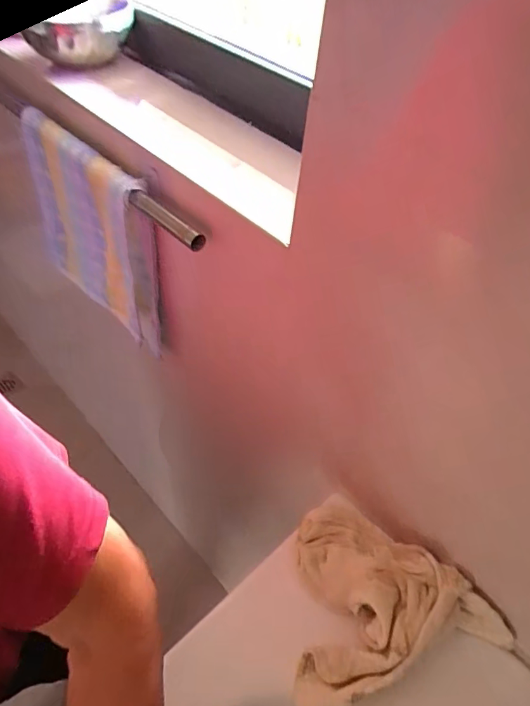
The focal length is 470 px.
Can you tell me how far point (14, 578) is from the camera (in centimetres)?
23.1

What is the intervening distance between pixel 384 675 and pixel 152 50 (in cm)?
70.7

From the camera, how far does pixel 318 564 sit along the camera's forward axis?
43.0cm

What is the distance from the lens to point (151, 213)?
461 mm

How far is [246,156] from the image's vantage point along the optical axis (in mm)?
563

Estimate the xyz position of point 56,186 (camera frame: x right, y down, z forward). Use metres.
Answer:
(-0.253, -0.202, 0.575)

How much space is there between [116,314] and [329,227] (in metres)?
0.326

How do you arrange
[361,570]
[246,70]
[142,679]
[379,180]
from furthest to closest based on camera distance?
[246,70] > [361,570] > [379,180] > [142,679]

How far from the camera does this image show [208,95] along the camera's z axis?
1.821 feet

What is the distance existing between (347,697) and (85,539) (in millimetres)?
253

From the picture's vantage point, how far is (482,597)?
1.335 ft

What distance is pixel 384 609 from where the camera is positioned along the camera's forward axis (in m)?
0.382

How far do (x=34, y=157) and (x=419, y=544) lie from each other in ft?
2.015

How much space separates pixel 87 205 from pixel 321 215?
279 millimetres

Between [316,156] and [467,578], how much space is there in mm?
371

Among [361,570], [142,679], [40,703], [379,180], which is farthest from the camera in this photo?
[40,703]

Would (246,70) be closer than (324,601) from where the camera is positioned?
No

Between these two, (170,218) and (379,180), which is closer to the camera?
(379,180)

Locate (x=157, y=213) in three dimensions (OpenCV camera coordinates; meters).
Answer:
(-0.103, -0.133, 0.456)

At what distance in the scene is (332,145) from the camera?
1.070ft

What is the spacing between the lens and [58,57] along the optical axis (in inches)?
22.17

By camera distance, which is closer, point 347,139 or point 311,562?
point 347,139

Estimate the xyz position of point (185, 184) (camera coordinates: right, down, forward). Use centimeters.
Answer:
(-7.5, -15.8, 44.5)
